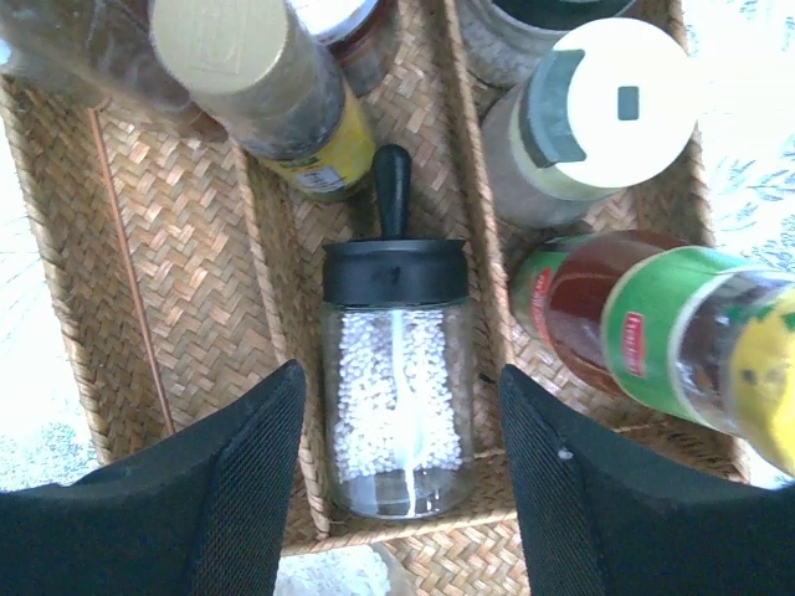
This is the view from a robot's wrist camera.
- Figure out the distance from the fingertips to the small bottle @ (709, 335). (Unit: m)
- 0.08 m
